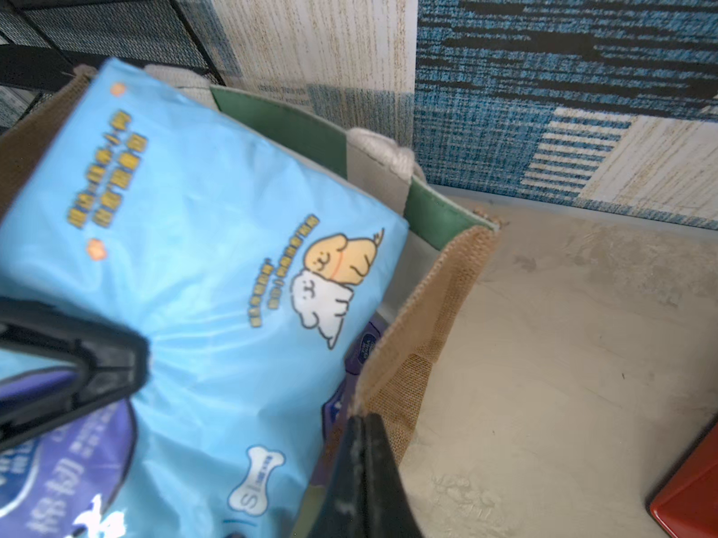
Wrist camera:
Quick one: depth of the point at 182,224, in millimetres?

91 mm

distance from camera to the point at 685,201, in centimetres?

33.3 cm

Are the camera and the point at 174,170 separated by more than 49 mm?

yes

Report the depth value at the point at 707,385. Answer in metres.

0.274 m

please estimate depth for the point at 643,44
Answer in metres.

0.233 m

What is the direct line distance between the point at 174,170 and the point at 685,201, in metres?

0.488 m

